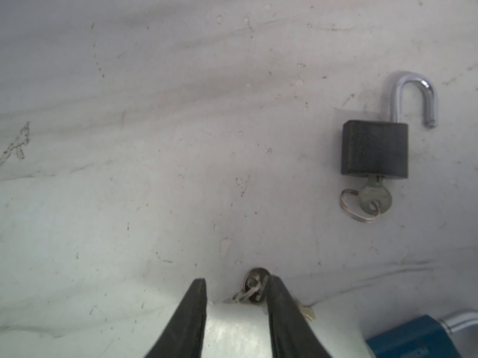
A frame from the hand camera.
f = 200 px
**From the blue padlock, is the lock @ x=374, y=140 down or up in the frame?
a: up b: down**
a

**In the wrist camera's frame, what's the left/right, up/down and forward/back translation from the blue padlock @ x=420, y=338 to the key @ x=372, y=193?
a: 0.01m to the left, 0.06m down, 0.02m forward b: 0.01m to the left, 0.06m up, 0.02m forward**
b

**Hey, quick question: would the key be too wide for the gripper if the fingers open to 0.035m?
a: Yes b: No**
b

